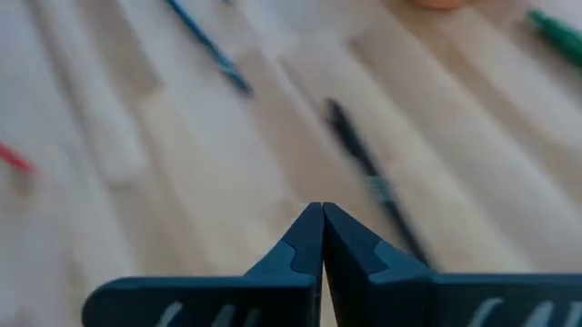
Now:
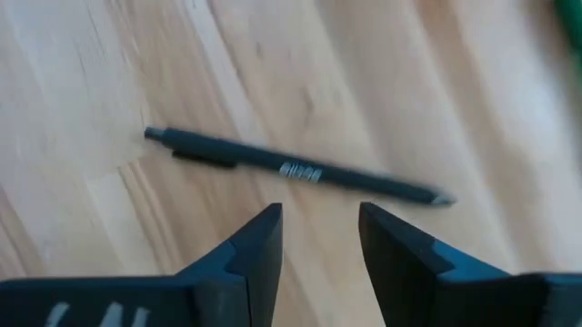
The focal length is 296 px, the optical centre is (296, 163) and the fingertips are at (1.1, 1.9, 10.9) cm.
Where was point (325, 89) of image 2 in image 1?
[398, 134]
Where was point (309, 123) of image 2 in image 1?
[393, 158]
